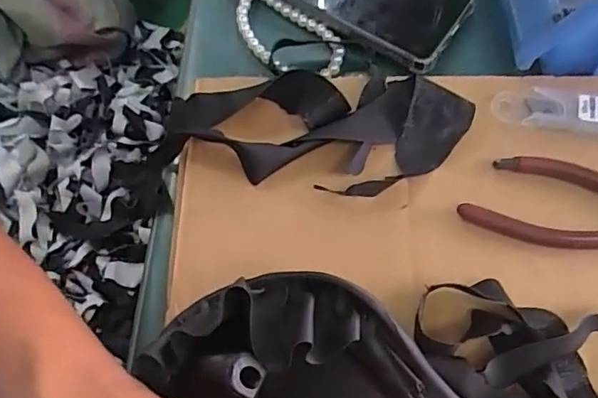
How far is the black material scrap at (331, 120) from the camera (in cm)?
29.5
